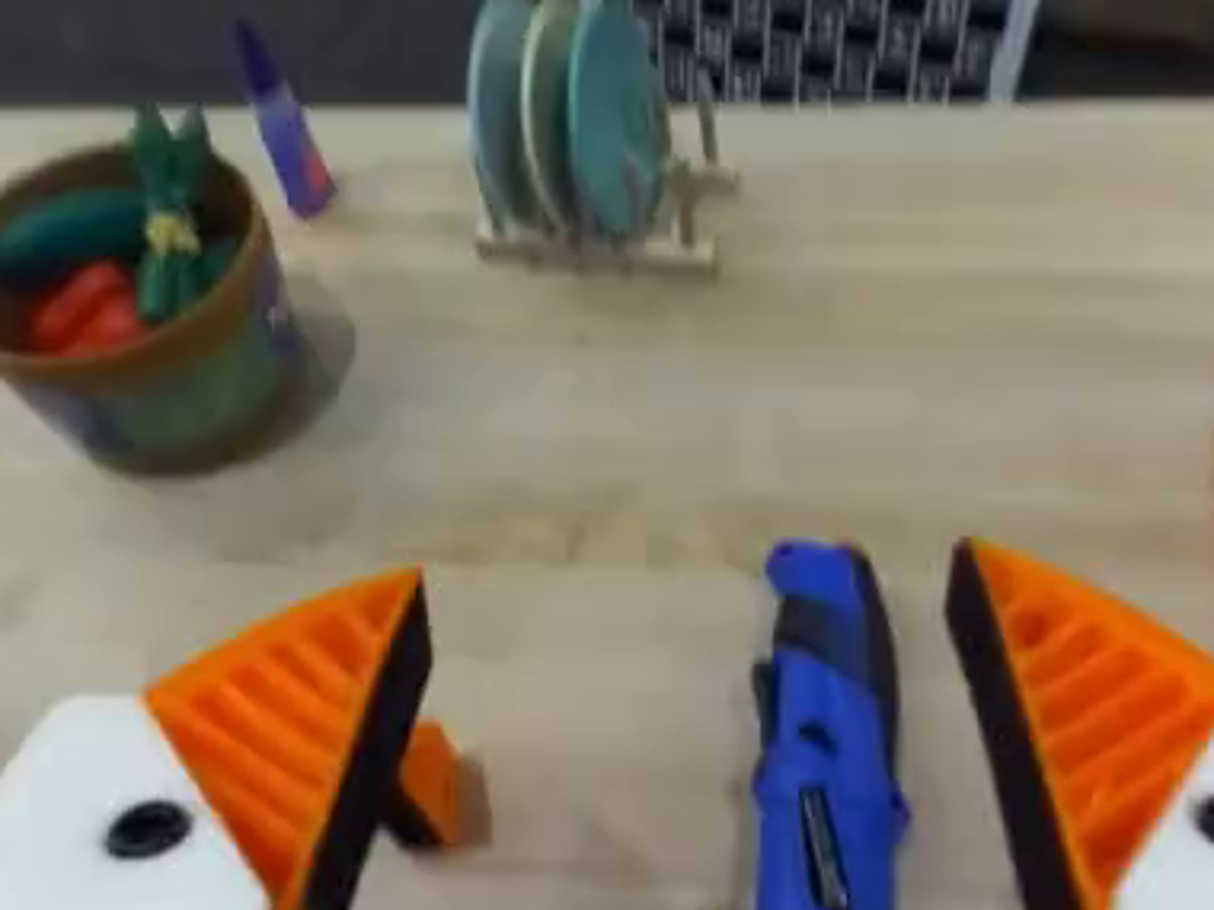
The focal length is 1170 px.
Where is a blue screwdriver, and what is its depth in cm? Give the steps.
Pixel: (825, 796)
Edge pixels: (760, 816), (907, 818)
Size in pixels = √((907 - 760)² + (818 - 816)²) = 147 px
True size ≈ 5.2 cm
Distance = focal length · true size / size in pixels = 1170 · 5.2 / 147 = 41.4 cm
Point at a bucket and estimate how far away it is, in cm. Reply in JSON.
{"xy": [174, 400], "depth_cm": 50.4}
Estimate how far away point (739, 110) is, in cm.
67.9
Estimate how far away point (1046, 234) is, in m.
0.604
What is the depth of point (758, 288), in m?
0.596
